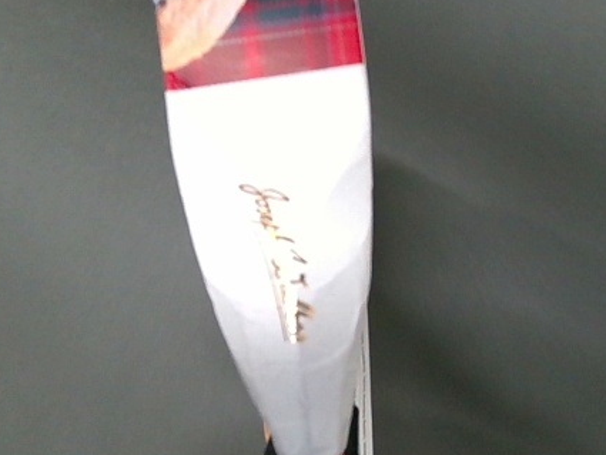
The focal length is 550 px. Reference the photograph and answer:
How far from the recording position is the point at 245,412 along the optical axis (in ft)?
0.809

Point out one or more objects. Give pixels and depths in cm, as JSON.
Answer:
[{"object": "red cookie box", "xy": [277, 236], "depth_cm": 11.1}]

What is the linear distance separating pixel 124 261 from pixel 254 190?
167mm

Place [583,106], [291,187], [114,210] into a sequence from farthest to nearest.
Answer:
[114,210], [583,106], [291,187]

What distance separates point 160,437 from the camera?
9.92 inches

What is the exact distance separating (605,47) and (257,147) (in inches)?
7.66

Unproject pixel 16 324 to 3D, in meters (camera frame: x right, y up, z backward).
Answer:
(-0.133, -0.045, -0.268)

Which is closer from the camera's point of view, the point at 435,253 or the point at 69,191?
the point at 435,253

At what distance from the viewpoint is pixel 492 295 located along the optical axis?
23.2 cm

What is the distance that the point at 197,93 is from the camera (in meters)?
0.113

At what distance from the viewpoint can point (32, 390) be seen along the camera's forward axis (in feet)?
0.866

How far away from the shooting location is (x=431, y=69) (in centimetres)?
24.4

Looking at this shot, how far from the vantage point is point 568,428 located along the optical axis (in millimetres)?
222

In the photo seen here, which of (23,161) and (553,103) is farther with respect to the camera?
(23,161)

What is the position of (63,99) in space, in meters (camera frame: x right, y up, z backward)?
(-0.112, 0.060, -0.272)

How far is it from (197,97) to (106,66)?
0.587ft

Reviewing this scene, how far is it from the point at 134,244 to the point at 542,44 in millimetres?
203

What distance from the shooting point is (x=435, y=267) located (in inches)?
9.32
